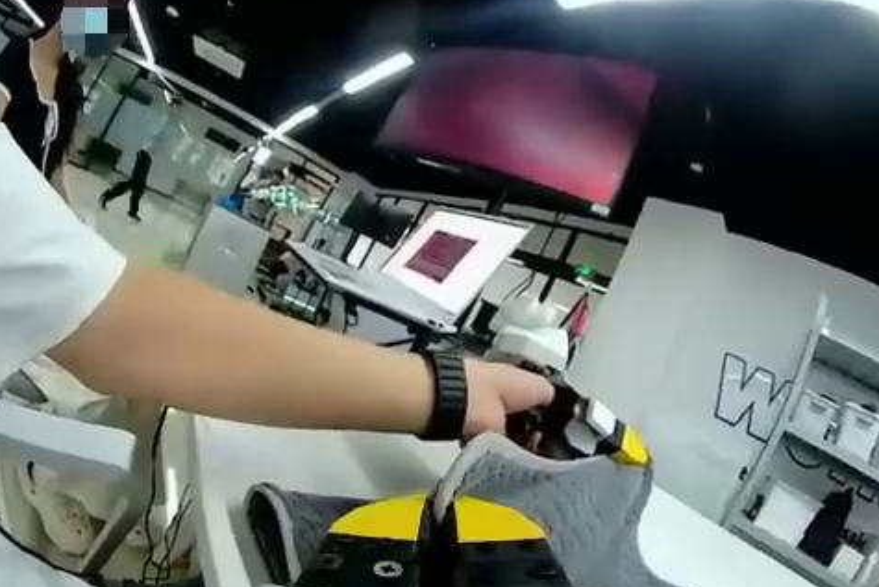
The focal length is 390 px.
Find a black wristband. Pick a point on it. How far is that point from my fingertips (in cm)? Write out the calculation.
Where the fingertips would meet: pixel (459, 476), depth ≈ 12.8 cm
Black wristband: pixel (448, 395), depth ≈ 25.8 cm
Forward = object depth - fingertip depth = 25.8 - 12.8 = 13.0 cm
Right of the fingertips ≈ 0.3 cm
Down from the fingertips ≈ -0.3 cm
Straight-line distance = sqrt(forward^2 + right^2 + down^2) = sqrt(13.0^2 + 0.3^2 + (-0.3)^2) = 13.0 cm
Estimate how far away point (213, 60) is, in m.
3.729
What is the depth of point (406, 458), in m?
0.389
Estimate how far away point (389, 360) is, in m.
0.249
